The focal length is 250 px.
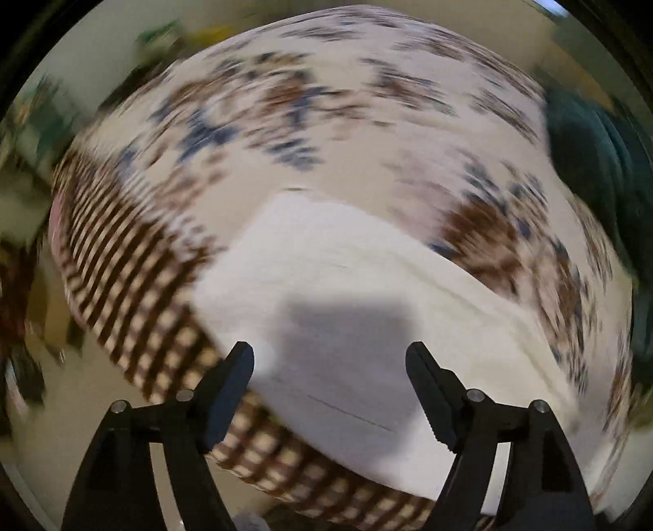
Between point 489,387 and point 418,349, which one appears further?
point 489,387

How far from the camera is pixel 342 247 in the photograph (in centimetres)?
26.8

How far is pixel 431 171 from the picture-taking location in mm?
343

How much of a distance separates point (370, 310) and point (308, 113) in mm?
317

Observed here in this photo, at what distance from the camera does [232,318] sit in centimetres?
22.6

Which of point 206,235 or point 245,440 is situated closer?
point 245,440

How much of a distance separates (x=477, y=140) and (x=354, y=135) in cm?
26.6

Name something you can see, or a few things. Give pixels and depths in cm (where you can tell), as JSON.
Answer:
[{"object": "dark teal garment", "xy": [587, 164]}, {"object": "floral-patterned cloth", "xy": [286, 122], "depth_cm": 33.0}]

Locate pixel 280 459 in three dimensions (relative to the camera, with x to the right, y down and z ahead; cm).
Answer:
(-4.9, 18.9, 20.2)

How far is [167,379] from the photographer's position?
20.1 cm

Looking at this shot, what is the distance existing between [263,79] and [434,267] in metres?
0.47

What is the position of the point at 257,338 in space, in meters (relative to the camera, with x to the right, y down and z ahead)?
(-0.067, 0.060, 0.224)

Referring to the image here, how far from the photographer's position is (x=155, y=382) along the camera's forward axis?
0.20 meters

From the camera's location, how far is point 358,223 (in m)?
0.28

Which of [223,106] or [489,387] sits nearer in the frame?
[489,387]

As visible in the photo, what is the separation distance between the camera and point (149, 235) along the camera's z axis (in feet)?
0.80

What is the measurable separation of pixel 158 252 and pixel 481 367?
0.40 meters

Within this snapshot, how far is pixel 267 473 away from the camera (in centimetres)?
19.7
